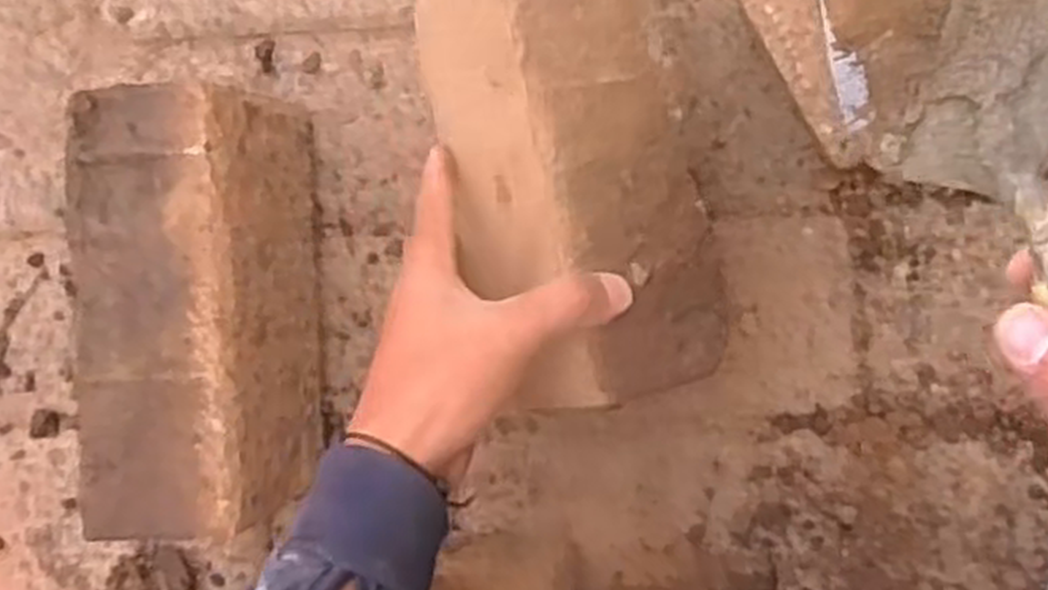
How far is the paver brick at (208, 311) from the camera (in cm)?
53.5
